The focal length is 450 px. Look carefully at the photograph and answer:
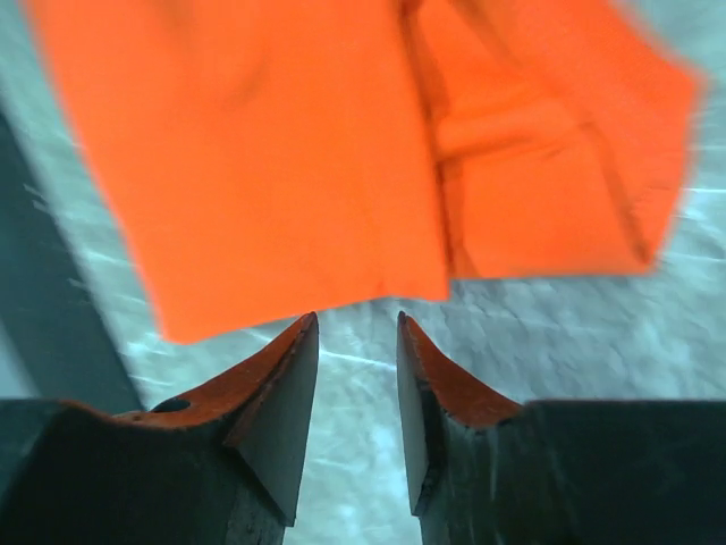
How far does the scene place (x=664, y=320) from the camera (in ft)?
0.578

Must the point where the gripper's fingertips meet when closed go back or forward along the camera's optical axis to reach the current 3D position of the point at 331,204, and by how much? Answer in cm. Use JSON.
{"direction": "forward", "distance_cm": 2.8}

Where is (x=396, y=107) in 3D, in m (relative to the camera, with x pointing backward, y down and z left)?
(-0.158, -0.058, -0.009)

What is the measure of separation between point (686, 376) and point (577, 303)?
5.2 centimetres

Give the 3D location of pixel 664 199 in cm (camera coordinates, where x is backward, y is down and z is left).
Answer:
(-15.4, -2.5, -10.2)

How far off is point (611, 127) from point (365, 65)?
0.085m

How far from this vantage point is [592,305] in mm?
184

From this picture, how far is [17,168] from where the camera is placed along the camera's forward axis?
27.9 centimetres

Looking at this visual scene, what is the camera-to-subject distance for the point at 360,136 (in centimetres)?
16.5

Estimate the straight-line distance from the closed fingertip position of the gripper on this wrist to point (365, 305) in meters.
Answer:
0.074

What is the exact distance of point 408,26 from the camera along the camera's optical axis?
157 mm

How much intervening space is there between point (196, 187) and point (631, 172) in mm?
166

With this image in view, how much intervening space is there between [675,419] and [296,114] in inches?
6.27

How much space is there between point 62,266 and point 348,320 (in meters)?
0.207

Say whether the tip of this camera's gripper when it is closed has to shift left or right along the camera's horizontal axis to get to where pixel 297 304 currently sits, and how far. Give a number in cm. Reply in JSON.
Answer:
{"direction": "left", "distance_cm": 2.7}

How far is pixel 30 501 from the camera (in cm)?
3.2

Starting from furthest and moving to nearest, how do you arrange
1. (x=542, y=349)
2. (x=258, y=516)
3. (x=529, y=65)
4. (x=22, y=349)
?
(x=22, y=349)
(x=542, y=349)
(x=529, y=65)
(x=258, y=516)

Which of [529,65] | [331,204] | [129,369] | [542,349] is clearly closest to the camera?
[529,65]

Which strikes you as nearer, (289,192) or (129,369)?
(289,192)

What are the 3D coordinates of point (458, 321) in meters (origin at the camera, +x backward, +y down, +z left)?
(-0.208, 0.024, -0.040)

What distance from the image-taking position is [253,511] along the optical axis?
0.076 m

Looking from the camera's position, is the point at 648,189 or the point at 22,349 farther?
the point at 22,349

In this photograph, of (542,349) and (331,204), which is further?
(542,349)

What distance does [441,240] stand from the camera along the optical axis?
17.0 cm

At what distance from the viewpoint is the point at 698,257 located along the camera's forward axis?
0.165m

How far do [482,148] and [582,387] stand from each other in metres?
0.117

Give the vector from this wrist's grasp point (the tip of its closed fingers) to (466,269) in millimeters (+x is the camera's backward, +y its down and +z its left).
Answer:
(-26, -19, -43)
